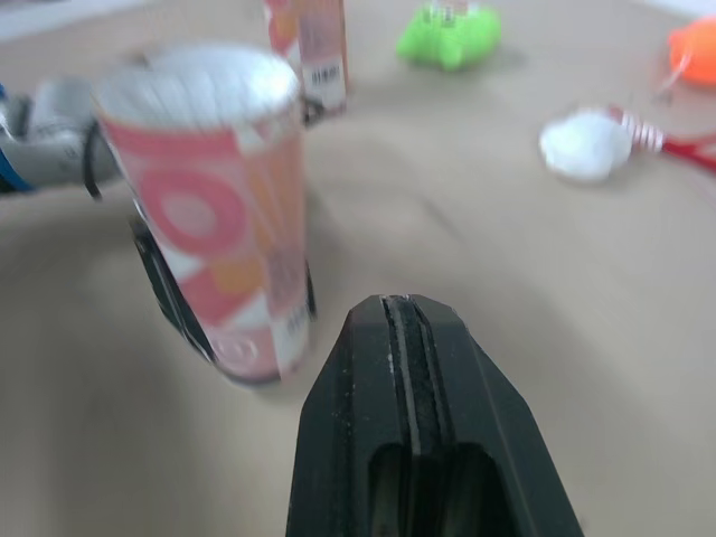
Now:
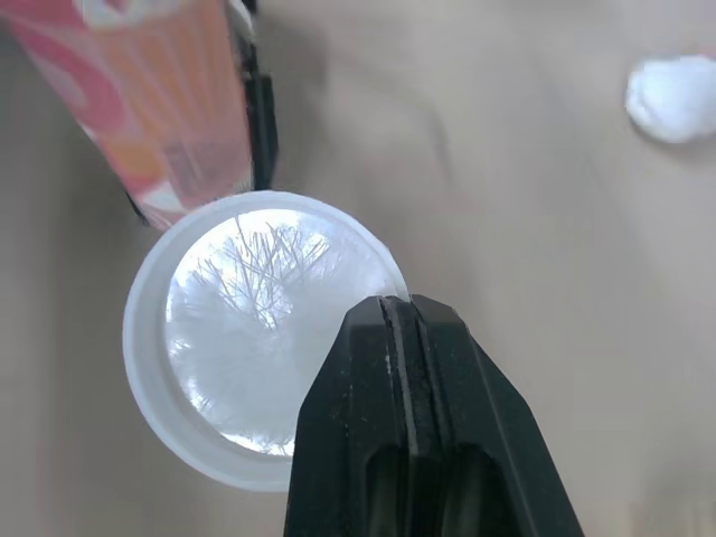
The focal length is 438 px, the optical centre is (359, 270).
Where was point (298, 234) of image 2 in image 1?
hidden
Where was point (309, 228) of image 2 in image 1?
hidden
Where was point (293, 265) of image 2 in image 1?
hidden
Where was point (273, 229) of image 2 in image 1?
hidden
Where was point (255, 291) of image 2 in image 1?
hidden
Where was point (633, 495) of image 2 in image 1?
out of view
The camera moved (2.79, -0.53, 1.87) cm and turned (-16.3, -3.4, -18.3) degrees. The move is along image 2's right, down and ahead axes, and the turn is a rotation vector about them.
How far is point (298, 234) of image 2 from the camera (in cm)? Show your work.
Match in image 1: hidden, so can't triangulate
Depth ≈ 11.0 cm
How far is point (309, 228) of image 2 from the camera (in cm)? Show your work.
Match in image 1: hidden, so can't triangulate
Depth ≈ 11.0 cm
